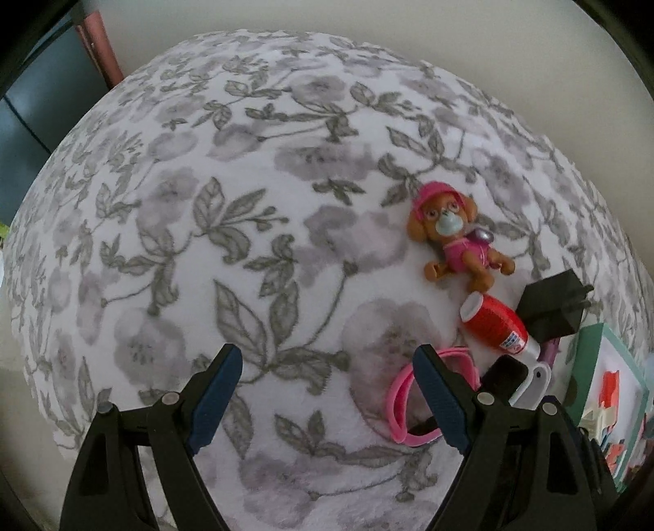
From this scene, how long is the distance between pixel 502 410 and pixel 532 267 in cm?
15.6

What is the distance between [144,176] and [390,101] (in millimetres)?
256

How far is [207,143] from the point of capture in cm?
18.6

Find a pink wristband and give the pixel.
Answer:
(403,404)

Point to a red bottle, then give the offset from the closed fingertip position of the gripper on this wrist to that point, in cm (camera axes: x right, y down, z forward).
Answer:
(497, 325), offset (10.3, -0.8, -0.7)

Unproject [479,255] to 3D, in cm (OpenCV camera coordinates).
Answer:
(9.5, -1.6, 13.4)

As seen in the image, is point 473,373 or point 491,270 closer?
point 473,373

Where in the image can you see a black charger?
(550, 311)

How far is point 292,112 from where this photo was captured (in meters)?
0.196

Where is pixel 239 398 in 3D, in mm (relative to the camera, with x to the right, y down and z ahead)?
(-51, 69, 131)

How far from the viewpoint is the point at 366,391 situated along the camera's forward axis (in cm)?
13.4

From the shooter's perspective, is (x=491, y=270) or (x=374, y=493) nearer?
(x=374, y=493)

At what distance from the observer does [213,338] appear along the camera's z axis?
0.460 feet

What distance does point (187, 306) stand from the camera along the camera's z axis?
14.5 centimetres

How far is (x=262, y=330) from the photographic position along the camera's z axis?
14.3 cm

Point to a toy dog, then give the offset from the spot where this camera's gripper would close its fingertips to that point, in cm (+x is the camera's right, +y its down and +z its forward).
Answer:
[454,241], offset (7.8, -5.8, 0.6)

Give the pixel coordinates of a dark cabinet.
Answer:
[37, 110]

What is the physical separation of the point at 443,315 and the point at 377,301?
0.045 m

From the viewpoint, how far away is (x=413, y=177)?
0.572ft

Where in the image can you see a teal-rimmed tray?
[589,360]

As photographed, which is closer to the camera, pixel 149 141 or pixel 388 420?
pixel 388 420

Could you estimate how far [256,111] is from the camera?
19.8cm

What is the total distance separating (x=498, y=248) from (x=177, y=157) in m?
0.285
